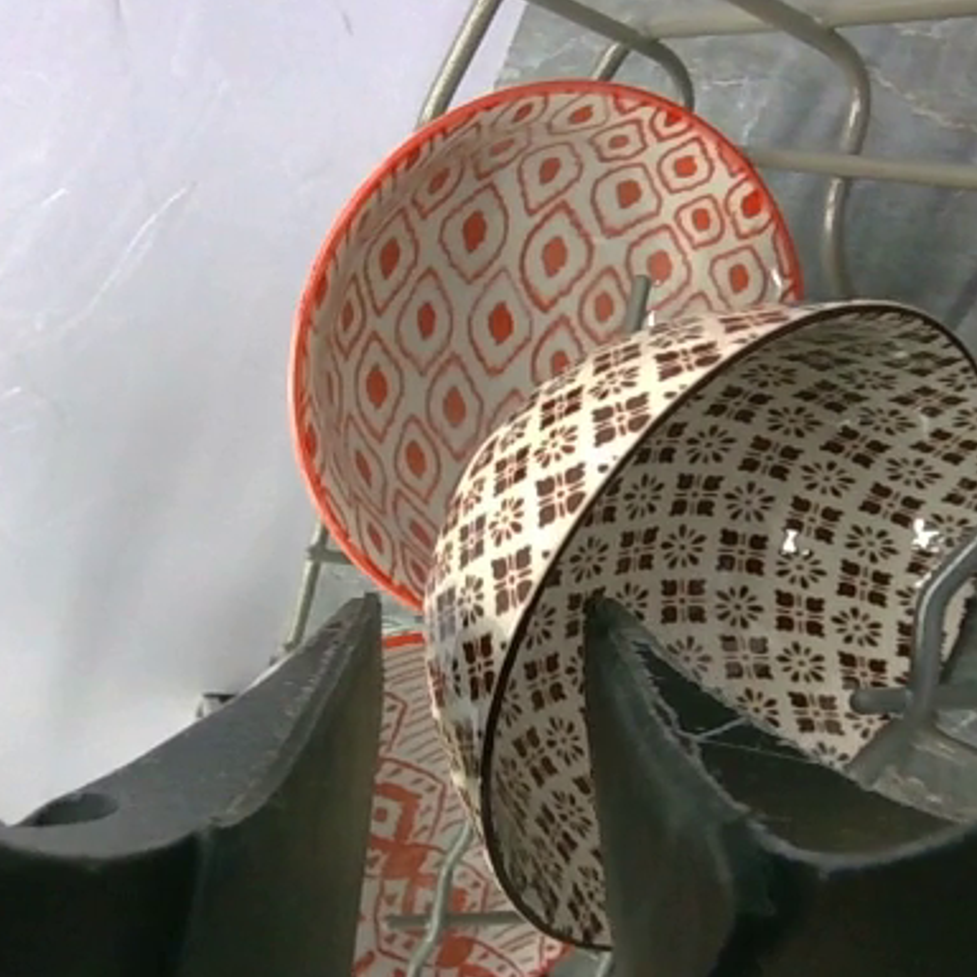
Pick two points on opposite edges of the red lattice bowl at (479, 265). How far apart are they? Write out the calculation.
Actual size: about 10.8 cm
Opposite edges: (303, 464), (710, 131)
Apparent size = sqrt((710 - 303)^2 + (464 - 131)^2) = 526 px
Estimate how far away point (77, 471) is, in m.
0.55
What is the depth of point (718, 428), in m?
0.20
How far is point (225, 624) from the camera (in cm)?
65.7
